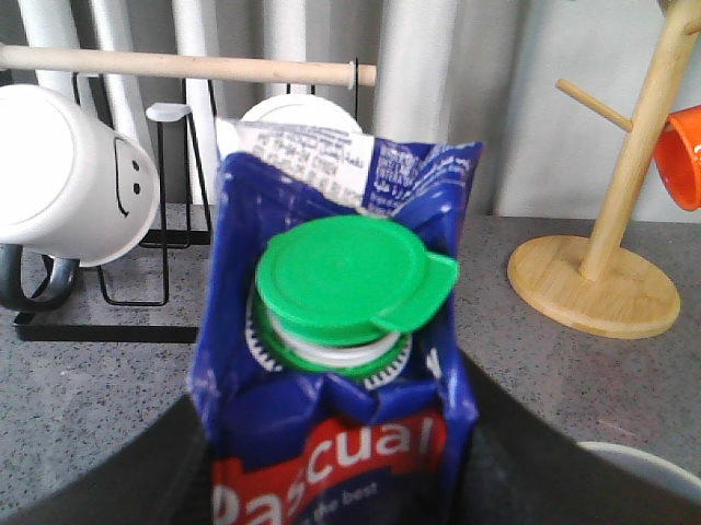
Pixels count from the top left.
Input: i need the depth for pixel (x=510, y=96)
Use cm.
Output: 52.4 cm
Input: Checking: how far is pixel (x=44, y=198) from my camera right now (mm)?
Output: 278 mm
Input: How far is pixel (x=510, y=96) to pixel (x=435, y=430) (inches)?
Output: 19.2 in
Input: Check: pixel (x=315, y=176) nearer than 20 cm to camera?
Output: yes
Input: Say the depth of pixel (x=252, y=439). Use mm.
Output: 81 mm
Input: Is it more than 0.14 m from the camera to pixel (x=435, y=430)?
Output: no
